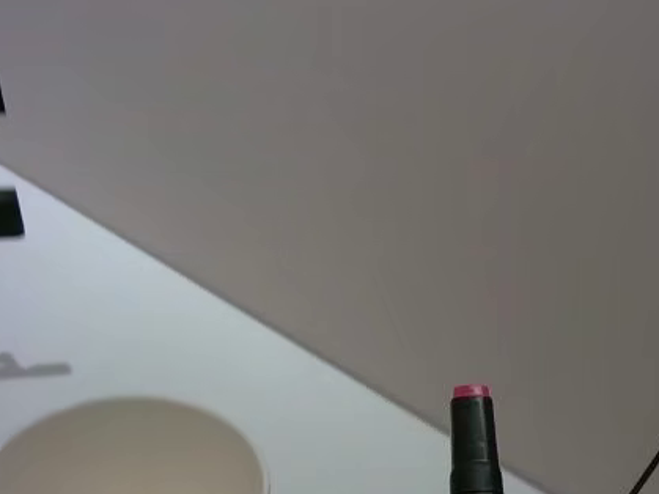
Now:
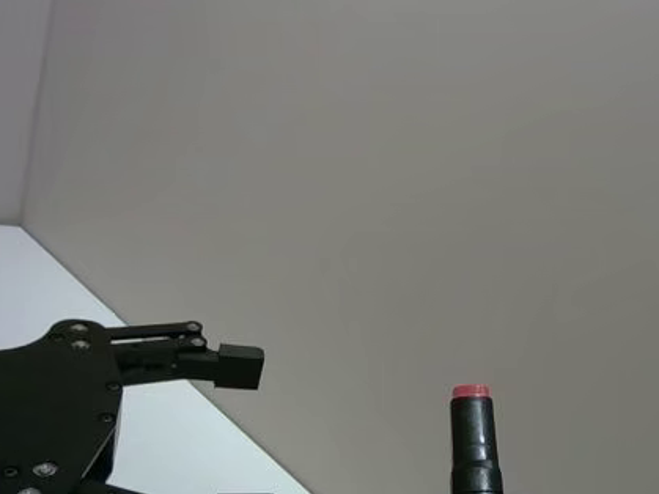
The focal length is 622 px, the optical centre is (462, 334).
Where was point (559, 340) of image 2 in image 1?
[338, 60]
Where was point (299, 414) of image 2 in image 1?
[123, 181]
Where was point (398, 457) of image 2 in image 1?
[222, 205]
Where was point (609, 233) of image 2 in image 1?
out of view
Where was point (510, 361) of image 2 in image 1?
[300, 89]
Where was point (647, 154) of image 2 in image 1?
out of view
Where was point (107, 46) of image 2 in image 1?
out of view
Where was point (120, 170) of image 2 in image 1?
out of view
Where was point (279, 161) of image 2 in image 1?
out of view
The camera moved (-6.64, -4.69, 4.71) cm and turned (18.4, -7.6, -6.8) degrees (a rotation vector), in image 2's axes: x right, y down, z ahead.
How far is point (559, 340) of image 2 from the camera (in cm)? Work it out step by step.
Match in image 1: (338, 60)
Lens distortion: small
Corrected for the turn = (338, 60) rotated by (-18.4, 7.6, 6.8) degrees = (448, 271)
Parallax in x = 448 - 559 = -111 px
Pixels from centre = 448 - 462 = -14 px
Depth = (focal length * move right - pixels from centre * move ahead) / parallax = (622 * (-6.64) - (-14) * 4.71) / (-111) = (-4130.08 - (-65.94)) / (-111) = -4064.14 / (-111) = 36.6 cm
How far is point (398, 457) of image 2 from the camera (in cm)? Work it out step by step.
Match in image 1: (222, 205)
Lens distortion: small
Corrected for the turn = (222, 205) rotated by (-18.4, 7.6, 6.8) degrees = (321, 387)
Parallax in x = 321 - 398 = -77 px
Pixels from centre = 321 - 462 = -141 px
Depth = (focal length * move right - pixels from centre * move ahead) / parallax = (622 * (-6.64) - (-141) * 4.71) / (-77) = (-4130.08 - (-664.11)) / (-77) = -3465.97 / (-77) = 45.0 cm
